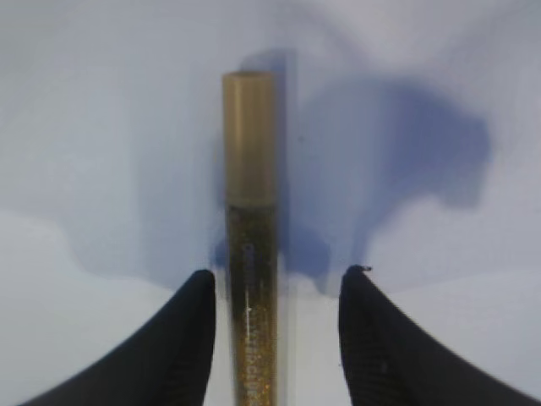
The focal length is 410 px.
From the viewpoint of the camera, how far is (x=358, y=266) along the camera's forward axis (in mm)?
125

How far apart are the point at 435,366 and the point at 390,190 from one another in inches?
2.07

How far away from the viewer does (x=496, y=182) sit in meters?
0.11

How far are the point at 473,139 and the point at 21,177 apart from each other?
12.1cm

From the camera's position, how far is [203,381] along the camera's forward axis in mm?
103

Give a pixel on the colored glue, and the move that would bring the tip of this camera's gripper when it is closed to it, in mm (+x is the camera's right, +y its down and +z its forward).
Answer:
[251,245], offset (-7, -17, -9)

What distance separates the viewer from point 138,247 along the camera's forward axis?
0.12 meters

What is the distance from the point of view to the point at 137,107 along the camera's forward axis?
0.11m

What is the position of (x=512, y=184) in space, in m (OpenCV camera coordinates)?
(0.066, -0.001, 0.115)

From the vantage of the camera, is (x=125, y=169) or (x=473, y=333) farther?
(x=473, y=333)

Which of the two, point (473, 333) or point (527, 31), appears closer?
point (527, 31)

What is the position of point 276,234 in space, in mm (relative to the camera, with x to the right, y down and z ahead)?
(2, 13, 116)

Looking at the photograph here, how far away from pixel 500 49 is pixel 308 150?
0.05 metres

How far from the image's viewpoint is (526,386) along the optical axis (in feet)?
0.48

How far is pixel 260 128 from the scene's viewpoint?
10.1 centimetres

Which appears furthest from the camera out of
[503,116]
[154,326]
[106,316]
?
[106,316]

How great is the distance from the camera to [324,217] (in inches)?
4.68

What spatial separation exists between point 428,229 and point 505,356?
0.06 metres
